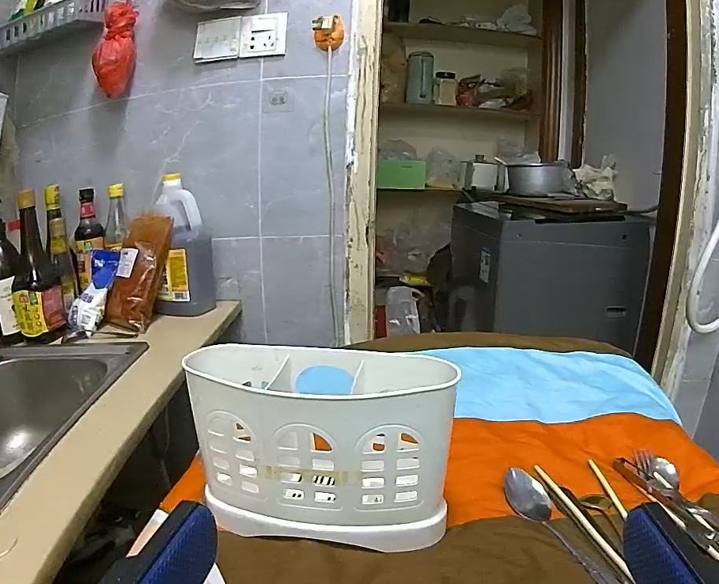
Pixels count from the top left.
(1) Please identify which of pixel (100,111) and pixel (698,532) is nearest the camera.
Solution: pixel (698,532)
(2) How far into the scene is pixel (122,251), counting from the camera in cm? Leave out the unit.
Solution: 79.0
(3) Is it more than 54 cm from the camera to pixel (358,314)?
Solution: Yep
